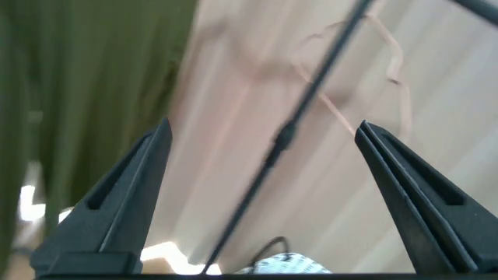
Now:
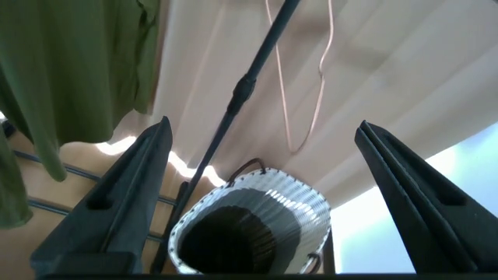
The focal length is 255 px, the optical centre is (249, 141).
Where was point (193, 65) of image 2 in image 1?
[212, 136]
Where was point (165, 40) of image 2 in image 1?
[189, 109]
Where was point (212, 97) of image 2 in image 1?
[227, 172]
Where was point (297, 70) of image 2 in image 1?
[318, 142]
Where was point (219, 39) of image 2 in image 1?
[243, 109]
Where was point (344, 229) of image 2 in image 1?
out of view
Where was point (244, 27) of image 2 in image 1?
[268, 98]
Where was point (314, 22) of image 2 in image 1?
[335, 93]
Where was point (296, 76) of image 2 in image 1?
[317, 148]
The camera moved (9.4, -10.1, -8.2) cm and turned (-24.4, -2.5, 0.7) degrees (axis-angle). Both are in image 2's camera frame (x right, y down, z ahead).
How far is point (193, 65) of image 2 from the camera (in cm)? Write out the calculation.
In image 1: (212, 136)
Lens distortion: small
Without the rotation = (212, 136) rotated by (24.4, 2.5, -0.7) degrees = (219, 20)
Disparity in y = 20 - 65 = -45 px
Pixels from centre = 20 - 141 = -121 px
Depth = (focal length * move down - pixels from centre * move ahead) / disparity = (255 * (-10.1) - (-121) * (-8.2)) / (-45) = (-2575.5 - 992.2) / (-45) = -3567.7 / (-45) = 79.3 cm
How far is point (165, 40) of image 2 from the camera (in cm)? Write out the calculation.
In image 1: (189, 109)
Lens distortion: small
Without the rotation = (189, 109) rotated by (24.4, 2.5, -0.7) degrees = (191, -14)
Disparity in y = -14 - 40 = -54 px
Pixels from centre = -14 - 141 = -155 px
Depth = (focal length * move down - pixels from centre * move ahead) / disparity = (255 * (-10.1) - (-155) * (-8.2)) / (-54) = (-2575.5 - 1271) / (-54) = -3846.5 / (-54) = 71.2 cm
